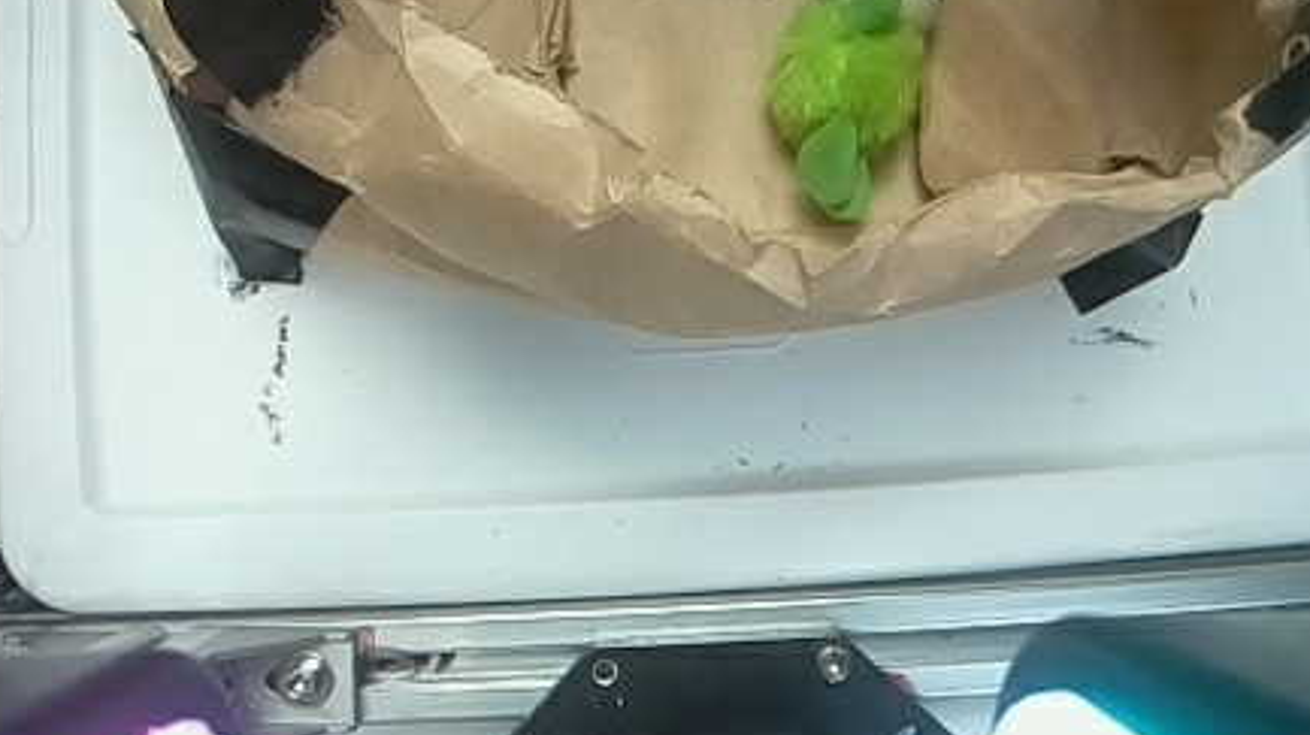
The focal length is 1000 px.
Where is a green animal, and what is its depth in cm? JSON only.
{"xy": [851, 55], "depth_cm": 24.9}
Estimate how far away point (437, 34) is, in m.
0.163
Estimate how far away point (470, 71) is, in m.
0.162
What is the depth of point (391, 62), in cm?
16.4
